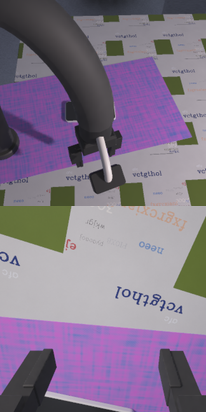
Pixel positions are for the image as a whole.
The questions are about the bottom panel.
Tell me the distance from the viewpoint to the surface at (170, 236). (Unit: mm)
That's 165 mm.

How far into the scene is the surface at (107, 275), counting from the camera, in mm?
187 mm, roughly.

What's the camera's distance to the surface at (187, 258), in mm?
Estimated at 172 mm.

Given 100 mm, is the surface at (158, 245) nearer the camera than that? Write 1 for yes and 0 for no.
0

